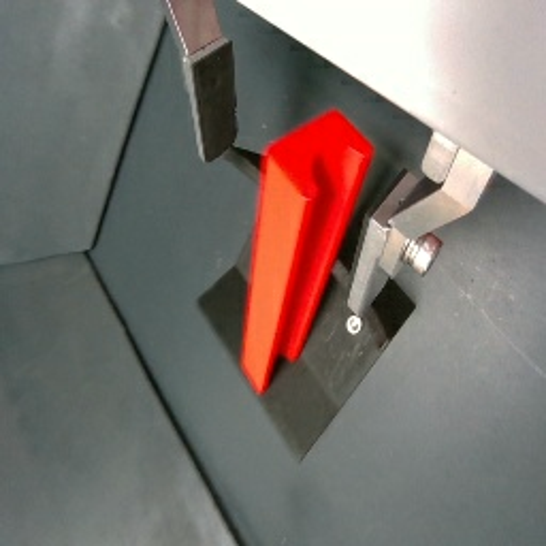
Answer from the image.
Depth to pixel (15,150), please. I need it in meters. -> 0.347 m
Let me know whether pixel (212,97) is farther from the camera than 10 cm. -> yep
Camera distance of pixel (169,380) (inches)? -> 13.7 in
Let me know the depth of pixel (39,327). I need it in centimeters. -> 37.6 cm
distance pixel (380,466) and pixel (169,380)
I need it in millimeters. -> 216 mm
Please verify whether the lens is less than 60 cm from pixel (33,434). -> yep
